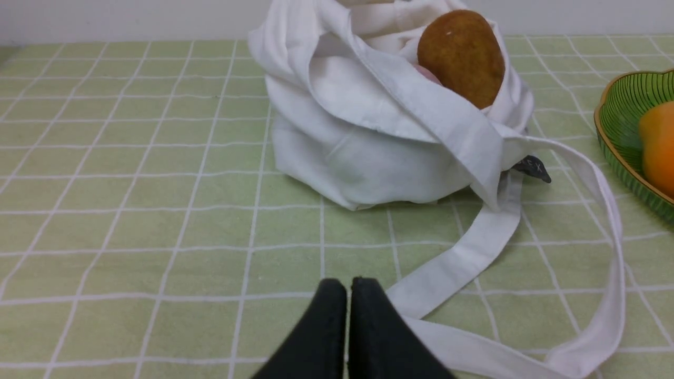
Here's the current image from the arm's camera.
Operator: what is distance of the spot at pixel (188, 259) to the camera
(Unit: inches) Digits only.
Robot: 12.1
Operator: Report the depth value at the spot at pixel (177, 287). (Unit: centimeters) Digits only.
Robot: 29.0
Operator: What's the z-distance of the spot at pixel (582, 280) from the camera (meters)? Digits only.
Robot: 0.300
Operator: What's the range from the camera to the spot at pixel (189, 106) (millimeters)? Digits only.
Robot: 443
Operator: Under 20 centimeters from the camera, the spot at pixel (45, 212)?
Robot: No.
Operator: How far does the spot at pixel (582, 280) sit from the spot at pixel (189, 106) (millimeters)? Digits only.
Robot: 352
